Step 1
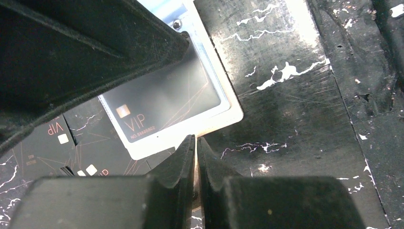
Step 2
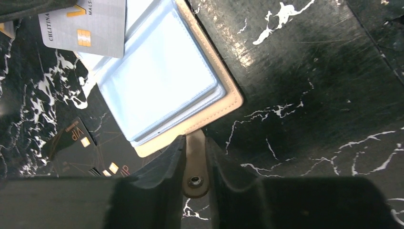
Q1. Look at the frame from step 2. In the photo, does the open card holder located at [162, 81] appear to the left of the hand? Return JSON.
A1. {"result": true}

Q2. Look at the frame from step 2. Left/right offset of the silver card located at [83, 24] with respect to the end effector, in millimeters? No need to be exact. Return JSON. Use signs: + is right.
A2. {"right_mm": -77}

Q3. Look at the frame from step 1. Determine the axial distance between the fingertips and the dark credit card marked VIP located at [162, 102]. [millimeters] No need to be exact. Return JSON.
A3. {"result_mm": 24}

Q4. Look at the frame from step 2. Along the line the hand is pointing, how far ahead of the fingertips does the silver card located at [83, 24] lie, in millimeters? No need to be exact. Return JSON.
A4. {"result_mm": 57}

